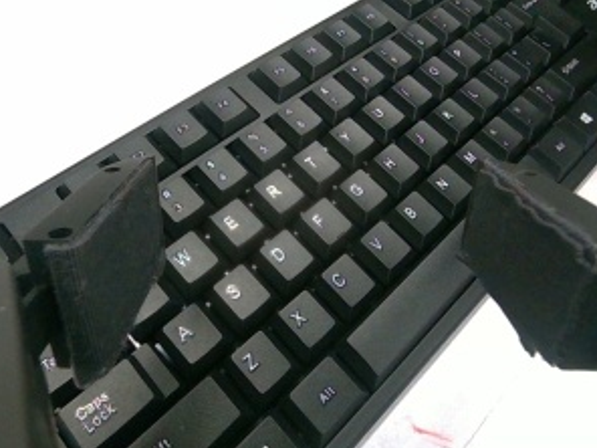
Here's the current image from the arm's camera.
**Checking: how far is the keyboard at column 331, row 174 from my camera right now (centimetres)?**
15.7 cm.

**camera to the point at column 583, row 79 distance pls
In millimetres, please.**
203 mm.

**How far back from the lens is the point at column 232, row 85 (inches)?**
6.8 in.

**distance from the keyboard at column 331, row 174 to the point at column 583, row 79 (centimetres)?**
13.6 cm.

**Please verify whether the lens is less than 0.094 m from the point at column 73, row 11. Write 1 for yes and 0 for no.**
0

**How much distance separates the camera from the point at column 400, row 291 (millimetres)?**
143 mm.

